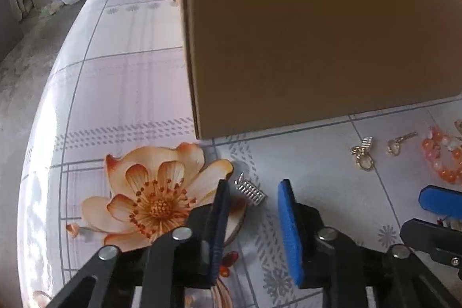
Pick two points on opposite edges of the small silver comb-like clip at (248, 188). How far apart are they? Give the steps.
Physical size: about 1.8 cm
Edge pixels: (237, 178), (261, 201)
Apparent size = sqrt((261 - 237)^2 + (201 - 178)^2) = 33 px
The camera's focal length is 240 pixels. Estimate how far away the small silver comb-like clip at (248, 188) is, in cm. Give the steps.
Distance from the camera = focal length * physical size / apparent size = 240 * 1.8 / 33 = 13.1 cm
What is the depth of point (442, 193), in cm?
11.2
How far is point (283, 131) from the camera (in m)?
0.155
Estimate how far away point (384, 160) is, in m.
0.153
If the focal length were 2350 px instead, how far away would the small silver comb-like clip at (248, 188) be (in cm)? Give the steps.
Distance from the camera = focal length * physical size / apparent size = 2350 * 1.8 / 33 = 128.2 cm
